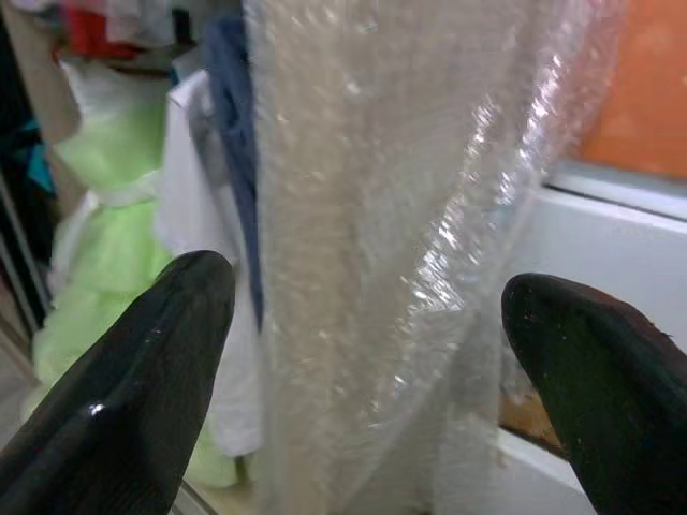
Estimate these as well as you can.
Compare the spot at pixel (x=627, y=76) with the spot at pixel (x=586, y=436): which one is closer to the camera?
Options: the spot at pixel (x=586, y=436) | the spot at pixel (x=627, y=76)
the spot at pixel (x=586, y=436)
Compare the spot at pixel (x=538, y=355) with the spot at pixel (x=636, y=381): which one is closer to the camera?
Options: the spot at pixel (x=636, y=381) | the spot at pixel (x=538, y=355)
the spot at pixel (x=636, y=381)
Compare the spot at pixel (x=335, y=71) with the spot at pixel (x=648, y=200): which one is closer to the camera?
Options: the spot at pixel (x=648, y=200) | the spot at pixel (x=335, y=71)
the spot at pixel (x=335, y=71)
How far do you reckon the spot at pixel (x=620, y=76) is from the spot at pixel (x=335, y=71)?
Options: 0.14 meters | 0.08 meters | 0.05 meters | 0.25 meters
0.25 meters
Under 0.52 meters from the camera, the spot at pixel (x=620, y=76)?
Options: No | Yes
Yes
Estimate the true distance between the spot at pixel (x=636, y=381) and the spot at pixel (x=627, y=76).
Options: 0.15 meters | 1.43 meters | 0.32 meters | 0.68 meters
0.32 meters
